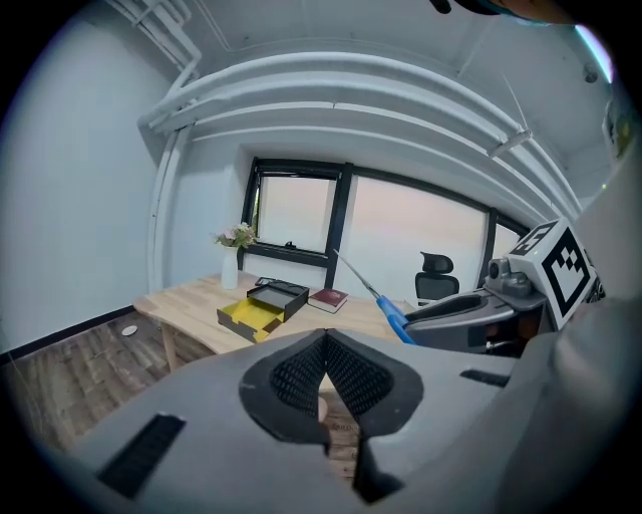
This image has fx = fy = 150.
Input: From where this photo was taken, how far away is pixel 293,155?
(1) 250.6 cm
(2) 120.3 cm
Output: (2) 120.3 cm
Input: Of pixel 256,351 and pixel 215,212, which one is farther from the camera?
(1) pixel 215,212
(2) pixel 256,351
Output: (1) pixel 215,212
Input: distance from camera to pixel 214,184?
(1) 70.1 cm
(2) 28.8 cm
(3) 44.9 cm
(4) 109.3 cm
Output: (4) 109.3 cm
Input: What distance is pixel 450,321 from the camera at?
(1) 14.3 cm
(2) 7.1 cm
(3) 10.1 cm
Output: (3) 10.1 cm
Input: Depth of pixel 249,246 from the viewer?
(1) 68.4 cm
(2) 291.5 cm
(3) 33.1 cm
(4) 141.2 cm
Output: (4) 141.2 cm
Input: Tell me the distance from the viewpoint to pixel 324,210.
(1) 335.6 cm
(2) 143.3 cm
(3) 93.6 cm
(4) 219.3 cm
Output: (2) 143.3 cm
